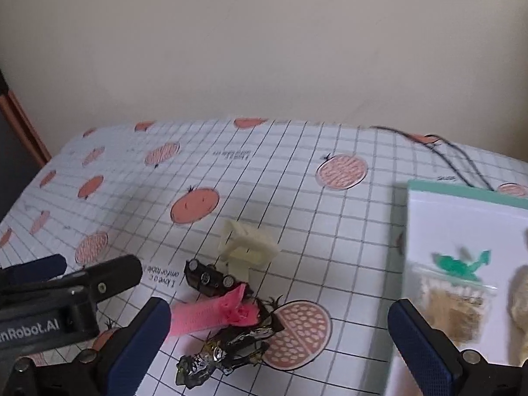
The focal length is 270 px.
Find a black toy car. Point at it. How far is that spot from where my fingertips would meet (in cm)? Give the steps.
Where the fingertips would meet: pixel (279, 296), depth ≈ 12.9 cm
Black toy car: pixel (206, 279), depth ≈ 24.0 cm
Ahead = object depth - fingertip depth = 24.0 - 12.9 = 11.1 cm
Right of the fingertips ≈ -6.7 cm
Down from the fingertips ≈ 1.7 cm
Total distance = √(ahead² + right² + down²) = √(11.1² + (-6.7)² + 1.7²) = 13.1 cm
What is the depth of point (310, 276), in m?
0.256
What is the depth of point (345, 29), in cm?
33.4
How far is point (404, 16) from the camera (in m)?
0.279
